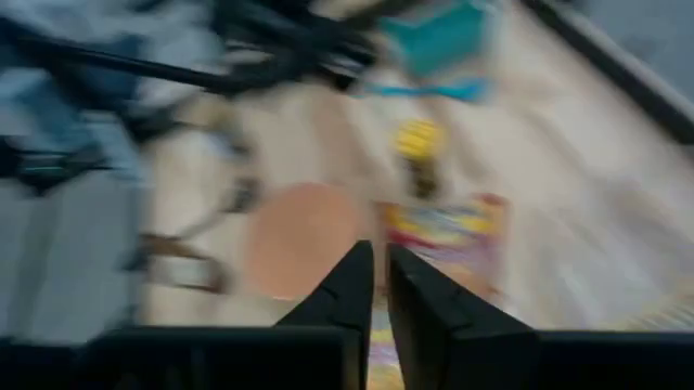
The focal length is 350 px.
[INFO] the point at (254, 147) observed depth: 60.5 cm
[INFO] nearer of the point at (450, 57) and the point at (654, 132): the point at (654, 132)
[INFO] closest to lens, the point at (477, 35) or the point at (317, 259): the point at (317, 259)
